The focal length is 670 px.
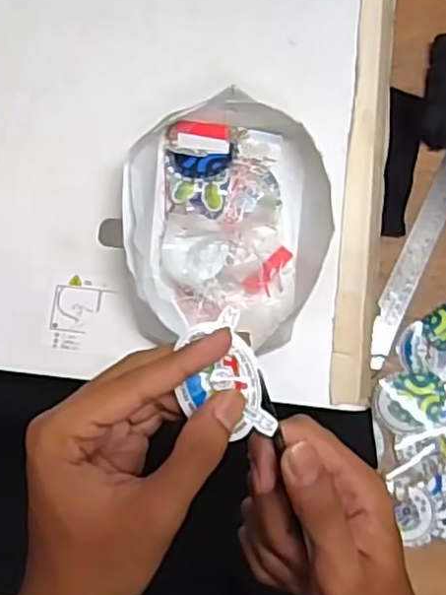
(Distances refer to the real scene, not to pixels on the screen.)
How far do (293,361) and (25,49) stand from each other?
355mm

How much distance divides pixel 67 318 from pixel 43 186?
0.378ft

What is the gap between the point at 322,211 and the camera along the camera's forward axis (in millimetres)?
515

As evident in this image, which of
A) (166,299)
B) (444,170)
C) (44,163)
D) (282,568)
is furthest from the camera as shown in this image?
(444,170)

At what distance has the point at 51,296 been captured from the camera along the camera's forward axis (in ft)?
1.78

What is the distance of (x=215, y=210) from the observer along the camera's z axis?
540mm

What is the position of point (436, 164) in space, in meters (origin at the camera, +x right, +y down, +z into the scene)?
(0.232, -0.146, 0.739)

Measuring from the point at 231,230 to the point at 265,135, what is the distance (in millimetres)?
87

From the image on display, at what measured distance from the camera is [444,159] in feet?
2.43

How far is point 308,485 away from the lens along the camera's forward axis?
31.9 centimetres

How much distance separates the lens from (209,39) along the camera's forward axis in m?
0.57

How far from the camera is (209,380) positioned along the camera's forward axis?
31.9 cm

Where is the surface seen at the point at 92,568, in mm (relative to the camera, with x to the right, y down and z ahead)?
(-56, 115, 292)

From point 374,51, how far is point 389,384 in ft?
1.06

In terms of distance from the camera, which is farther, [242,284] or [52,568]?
[242,284]

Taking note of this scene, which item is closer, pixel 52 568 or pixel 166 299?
pixel 52 568

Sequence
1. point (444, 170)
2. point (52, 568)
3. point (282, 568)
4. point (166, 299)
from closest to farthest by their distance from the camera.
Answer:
point (52, 568) → point (282, 568) → point (166, 299) → point (444, 170)

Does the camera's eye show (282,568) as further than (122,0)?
No

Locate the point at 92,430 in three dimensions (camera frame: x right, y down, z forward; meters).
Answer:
(-0.058, 0.059, 0.300)

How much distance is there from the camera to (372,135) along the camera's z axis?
0.57m

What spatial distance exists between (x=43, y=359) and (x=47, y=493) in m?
0.25

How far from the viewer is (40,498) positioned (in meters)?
0.30

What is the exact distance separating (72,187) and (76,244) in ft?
0.16
